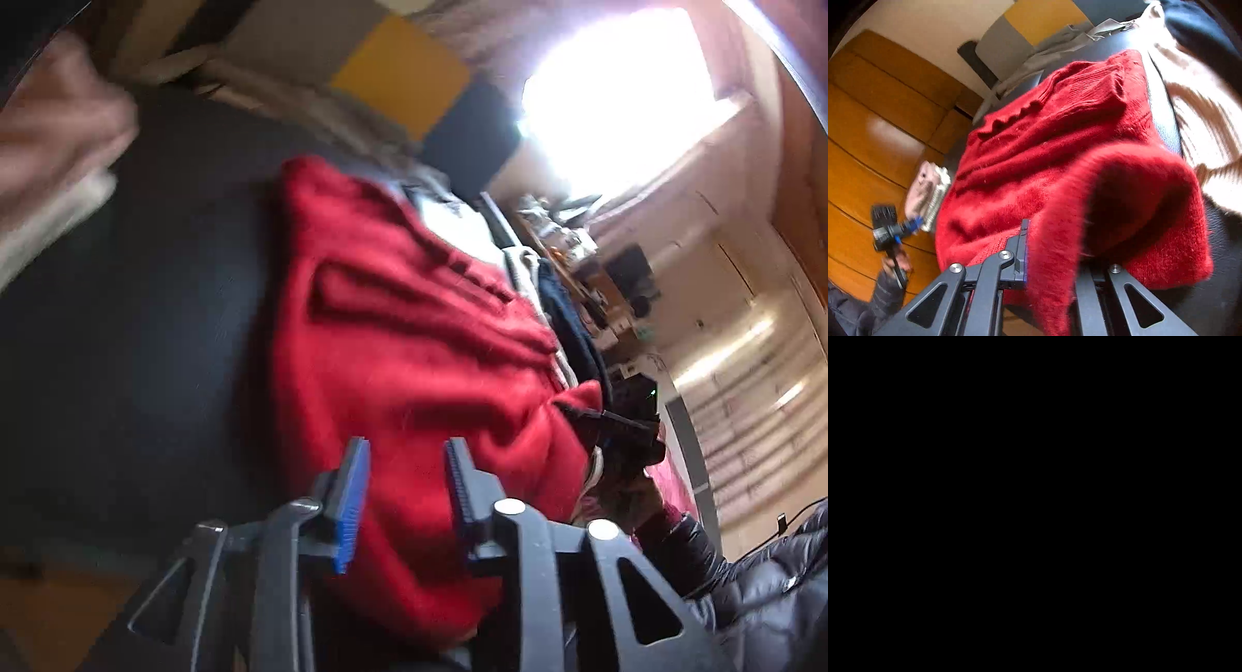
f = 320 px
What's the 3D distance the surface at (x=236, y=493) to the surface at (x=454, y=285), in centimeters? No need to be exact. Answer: A string stretched from the surface at (x=236, y=493) to the surface at (x=454, y=285) would measure 30 cm.
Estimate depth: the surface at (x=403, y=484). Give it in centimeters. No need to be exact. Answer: The picture puts the surface at (x=403, y=484) at a depth of 19 cm.
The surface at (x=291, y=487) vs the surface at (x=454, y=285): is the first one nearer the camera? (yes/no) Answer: Yes.
